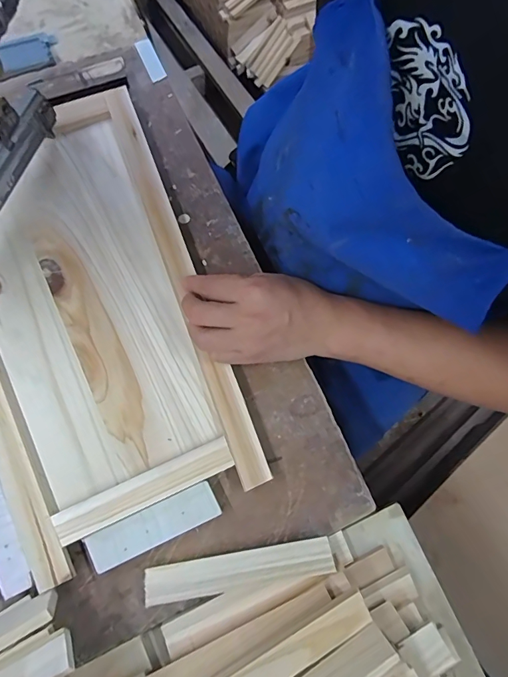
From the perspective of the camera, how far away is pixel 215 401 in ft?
1.254

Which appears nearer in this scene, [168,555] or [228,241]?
[168,555]

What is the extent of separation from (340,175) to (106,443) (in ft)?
0.967

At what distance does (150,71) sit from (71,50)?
10.5 centimetres

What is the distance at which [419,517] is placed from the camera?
65.6 cm

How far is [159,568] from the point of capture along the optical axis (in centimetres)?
34.4

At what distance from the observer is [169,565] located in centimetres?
34.6

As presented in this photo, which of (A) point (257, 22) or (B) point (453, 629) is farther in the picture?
(A) point (257, 22)

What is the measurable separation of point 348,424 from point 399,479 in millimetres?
506

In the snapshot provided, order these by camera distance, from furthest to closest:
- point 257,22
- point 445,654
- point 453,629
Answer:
point 257,22 > point 453,629 > point 445,654

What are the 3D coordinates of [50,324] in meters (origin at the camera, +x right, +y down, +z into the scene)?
(-0.196, -0.014, 0.395)

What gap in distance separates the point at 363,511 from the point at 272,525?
0.085 m

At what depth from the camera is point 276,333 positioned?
360mm

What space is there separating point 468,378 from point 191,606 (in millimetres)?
309

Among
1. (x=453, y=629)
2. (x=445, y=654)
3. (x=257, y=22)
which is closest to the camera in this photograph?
(x=445, y=654)

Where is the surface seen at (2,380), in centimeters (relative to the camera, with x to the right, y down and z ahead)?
(-22.8, 3.8, 37.1)

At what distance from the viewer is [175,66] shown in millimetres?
1251

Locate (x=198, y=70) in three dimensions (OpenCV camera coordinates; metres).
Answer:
(-0.172, -0.833, 1.270)

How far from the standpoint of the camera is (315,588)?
1.122 feet

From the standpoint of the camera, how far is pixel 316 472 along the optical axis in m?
0.381

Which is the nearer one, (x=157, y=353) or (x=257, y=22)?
(x=157, y=353)

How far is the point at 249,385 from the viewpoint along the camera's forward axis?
40.1 centimetres

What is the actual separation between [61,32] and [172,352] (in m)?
0.447
